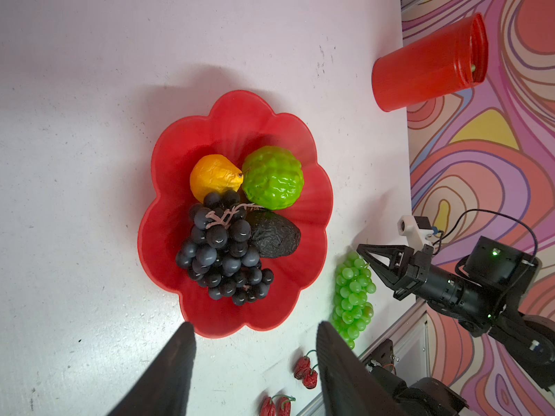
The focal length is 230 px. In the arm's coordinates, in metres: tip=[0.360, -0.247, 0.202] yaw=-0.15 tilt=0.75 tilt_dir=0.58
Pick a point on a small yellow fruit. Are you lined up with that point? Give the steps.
Small yellow fruit: at (214, 176)
Going straight down, the gripper lands at: (162, 264)
Offset right in the image ~ 0.047 m
Offset up in the image ~ 0.077 m
Image right, in the arm's axes = (cos(yaw), sin(yaw)) = (cos(-0.15), sin(-0.15)) = (0.989, -0.149)
Image up, in the arm's axes = (-sin(yaw), cos(yaw)) = (0.149, 0.989)
Move = offset right * image right + offset up * image up = 0.047 * (0.989, -0.149) + 0.077 * (0.149, 0.989) = (0.058, 0.069) m
Target = tip + move = (0.360, -0.247) + (0.058, 0.069) = (0.418, -0.178) m
Length of the move = sqrt(0.058**2 + 0.069**2) = 0.090 m
Lined up (within 0.02 m)? 0.090 >= 0.02, so no
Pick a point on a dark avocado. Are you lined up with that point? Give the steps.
Dark avocado: at (275, 234)
Going straight down, the gripper lands at: (162, 264)
Offset right in the image ~ 0.121 m
Offset up in the image ~ 0.018 m
Image right, in the arm's axes = (cos(yaw), sin(yaw)) = (cos(-0.15), sin(-0.15)) = (0.989, -0.149)
Image up, in the arm's axes = (-sin(yaw), cos(yaw)) = (0.149, 0.989)
Move = offset right * image right + offset up * image up = 0.121 * (0.989, -0.149) + 0.018 * (0.149, 0.989) = (0.122, 0.000) m
Target = tip + move = (0.360, -0.247) + (0.122, 0.000) = (0.482, -0.247) m
Length of the move = sqrt(0.122**2 + 0.000**2) = 0.122 m
Lined up (within 0.02 m)? 0.122 >= 0.02, so no
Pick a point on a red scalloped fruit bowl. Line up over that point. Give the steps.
Red scalloped fruit bowl: at (233, 119)
Going straight down, the gripper lands at: (162, 264)
Offset right in the image ~ 0.077 m
Offset up in the image ~ 0.140 m
Image right, in the arm's axes = (cos(yaw), sin(yaw)) = (cos(-0.15), sin(-0.15)) = (0.989, -0.149)
Image up, in the arm's axes = (-sin(yaw), cos(yaw)) = (0.149, 0.989)
Move = offset right * image right + offset up * image up = 0.077 * (0.989, -0.149) + 0.140 * (0.149, 0.989) = (0.097, 0.127) m
Target = tip + move = (0.360, -0.247) + (0.097, 0.127) = (0.457, -0.120) m
Length of the move = sqrt(0.097**2 + 0.127**2) = 0.160 m
Lined up to begin with (within 0.02 m)? 0.160 >= 0.02, so no
